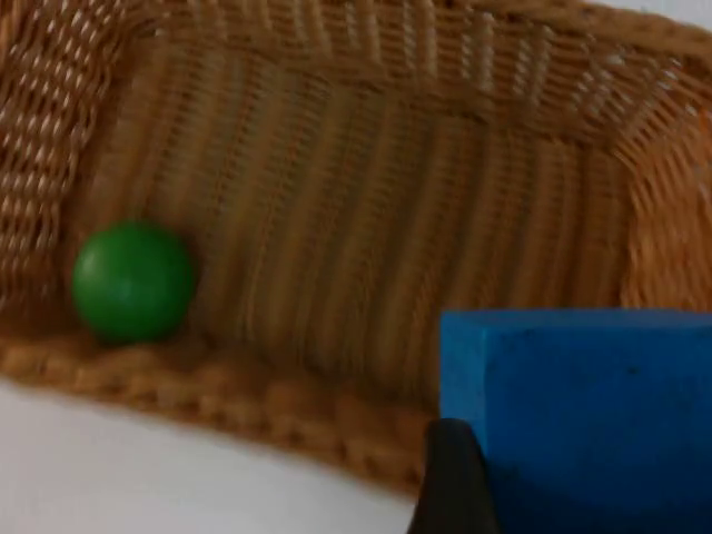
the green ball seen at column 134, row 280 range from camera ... 234 mm
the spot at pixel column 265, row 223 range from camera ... 278 mm
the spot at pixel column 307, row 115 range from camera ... 289 mm
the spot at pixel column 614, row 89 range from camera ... 269 mm
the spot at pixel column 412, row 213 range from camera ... 280 mm
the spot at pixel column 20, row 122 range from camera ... 259 mm
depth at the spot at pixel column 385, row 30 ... 273 mm
